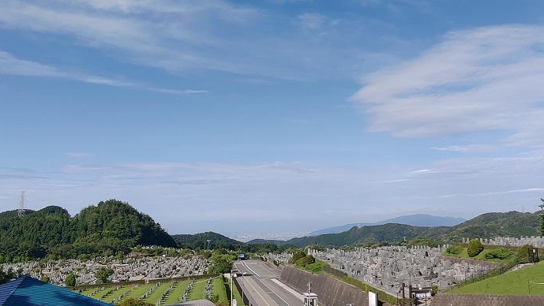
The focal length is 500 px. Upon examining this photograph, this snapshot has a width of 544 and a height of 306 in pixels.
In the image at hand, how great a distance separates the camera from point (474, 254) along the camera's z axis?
43.1m

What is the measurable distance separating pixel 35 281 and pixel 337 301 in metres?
25.0

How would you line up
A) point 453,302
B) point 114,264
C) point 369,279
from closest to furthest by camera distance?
point 453,302 < point 369,279 < point 114,264

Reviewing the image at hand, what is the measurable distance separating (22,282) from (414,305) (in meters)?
21.4

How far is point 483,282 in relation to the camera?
3142 centimetres

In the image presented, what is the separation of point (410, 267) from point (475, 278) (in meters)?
7.08

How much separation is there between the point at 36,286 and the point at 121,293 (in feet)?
110

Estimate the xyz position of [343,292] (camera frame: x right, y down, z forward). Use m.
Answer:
(5.57, 10.62, 38.14)

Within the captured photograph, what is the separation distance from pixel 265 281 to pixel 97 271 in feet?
68.7

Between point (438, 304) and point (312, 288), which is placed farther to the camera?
point (312, 288)

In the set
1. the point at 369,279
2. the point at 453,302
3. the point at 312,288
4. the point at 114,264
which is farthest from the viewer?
the point at 114,264

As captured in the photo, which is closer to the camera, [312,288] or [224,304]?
[224,304]

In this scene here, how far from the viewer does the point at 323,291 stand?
44478mm

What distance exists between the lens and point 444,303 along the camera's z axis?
28739 mm

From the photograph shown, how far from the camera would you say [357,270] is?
41777 mm

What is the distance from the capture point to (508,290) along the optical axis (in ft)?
90.4

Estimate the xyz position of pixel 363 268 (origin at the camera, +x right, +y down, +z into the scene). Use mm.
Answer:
(7901, 9788, 42024)

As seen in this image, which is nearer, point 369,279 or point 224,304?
point 224,304

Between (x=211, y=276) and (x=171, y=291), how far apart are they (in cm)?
1488

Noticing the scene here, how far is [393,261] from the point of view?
43.7 m

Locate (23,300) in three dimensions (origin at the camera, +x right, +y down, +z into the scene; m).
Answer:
(-7.83, 4.71, 17.13)

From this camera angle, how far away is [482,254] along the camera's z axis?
42762mm

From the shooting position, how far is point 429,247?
200 feet
